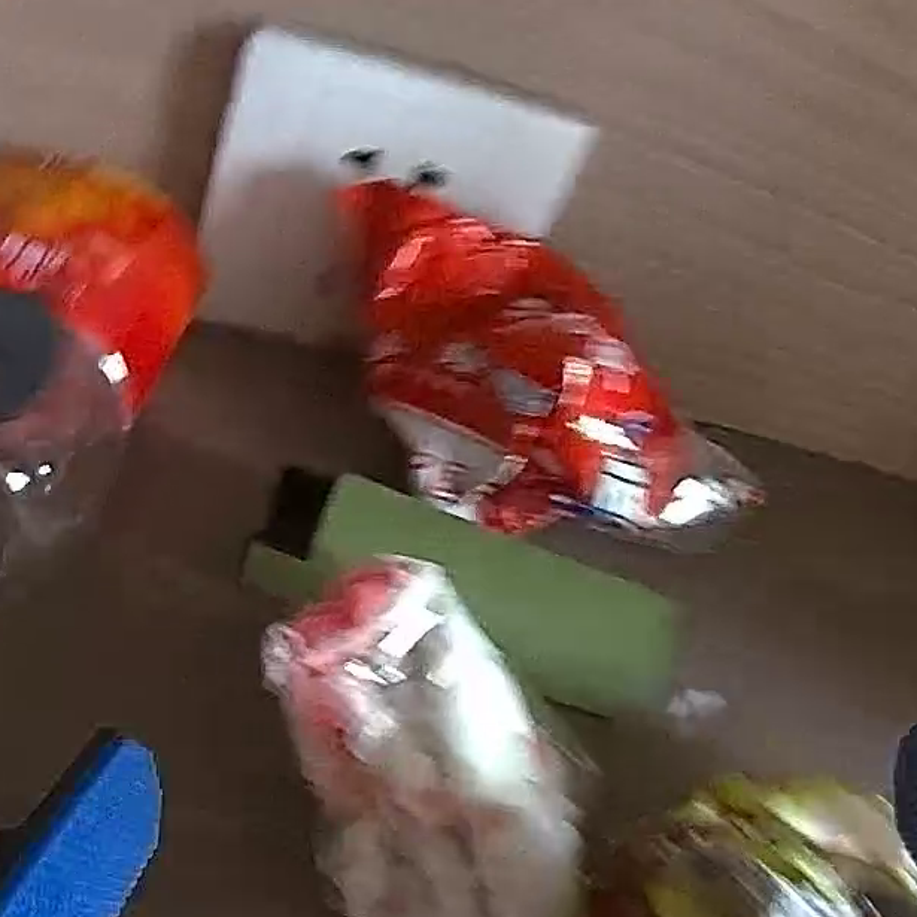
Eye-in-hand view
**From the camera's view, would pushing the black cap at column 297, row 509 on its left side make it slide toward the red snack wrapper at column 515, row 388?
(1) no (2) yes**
2

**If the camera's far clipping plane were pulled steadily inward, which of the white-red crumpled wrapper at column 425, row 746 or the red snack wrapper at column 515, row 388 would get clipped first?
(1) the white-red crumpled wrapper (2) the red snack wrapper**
2

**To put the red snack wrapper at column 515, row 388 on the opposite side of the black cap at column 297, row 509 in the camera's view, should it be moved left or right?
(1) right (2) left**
2

